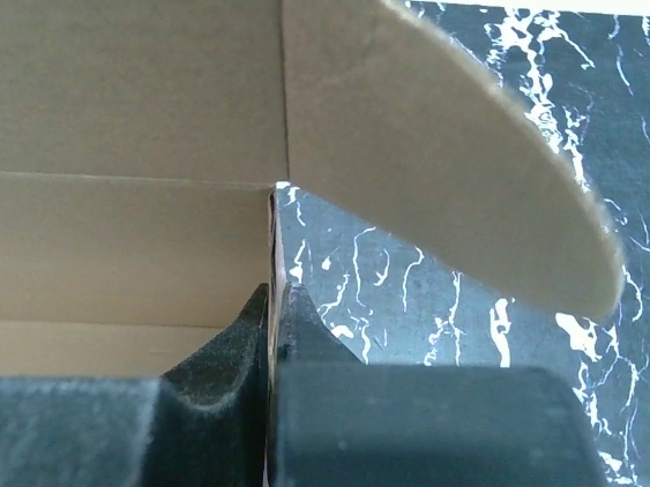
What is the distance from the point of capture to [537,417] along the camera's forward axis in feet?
0.106

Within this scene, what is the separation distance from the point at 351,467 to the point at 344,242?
325mm

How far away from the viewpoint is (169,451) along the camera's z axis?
0.126ft

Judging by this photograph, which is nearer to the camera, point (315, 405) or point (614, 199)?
point (315, 405)

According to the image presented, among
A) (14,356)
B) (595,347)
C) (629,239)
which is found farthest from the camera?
(629,239)

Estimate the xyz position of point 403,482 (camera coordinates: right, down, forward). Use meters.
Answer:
(0.005, 0.014, 0.029)

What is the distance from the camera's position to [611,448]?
31.5 centimetres

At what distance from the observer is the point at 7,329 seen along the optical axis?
1.021ft

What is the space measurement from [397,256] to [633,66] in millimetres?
280

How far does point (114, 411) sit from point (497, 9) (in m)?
0.500

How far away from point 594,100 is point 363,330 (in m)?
0.277

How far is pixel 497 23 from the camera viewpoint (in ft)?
1.451

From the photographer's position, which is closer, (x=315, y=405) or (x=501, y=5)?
(x=315, y=405)

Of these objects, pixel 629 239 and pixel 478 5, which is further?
pixel 478 5

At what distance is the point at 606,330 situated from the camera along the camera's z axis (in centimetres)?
34.3

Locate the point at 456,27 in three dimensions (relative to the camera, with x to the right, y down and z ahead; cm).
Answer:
(11.5, -19.0, 43.8)

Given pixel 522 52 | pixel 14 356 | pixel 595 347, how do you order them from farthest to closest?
pixel 522 52 → pixel 595 347 → pixel 14 356

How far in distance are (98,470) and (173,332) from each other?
300mm

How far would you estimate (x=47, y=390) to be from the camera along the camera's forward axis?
0.032 meters

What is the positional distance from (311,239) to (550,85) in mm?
244

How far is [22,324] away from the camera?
1.026 ft

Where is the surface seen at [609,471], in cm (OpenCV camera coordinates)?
(17.2, 13.8, 31.0)

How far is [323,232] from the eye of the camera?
1.167 feet
